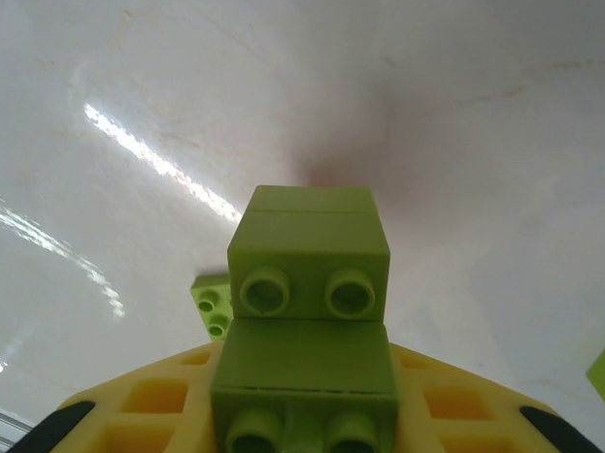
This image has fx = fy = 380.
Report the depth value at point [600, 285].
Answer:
~18 centimeters
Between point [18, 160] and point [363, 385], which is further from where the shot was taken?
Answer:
Point [18, 160]
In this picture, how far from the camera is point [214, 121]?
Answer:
~15 centimeters
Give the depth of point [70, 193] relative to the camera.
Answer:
~17 centimeters
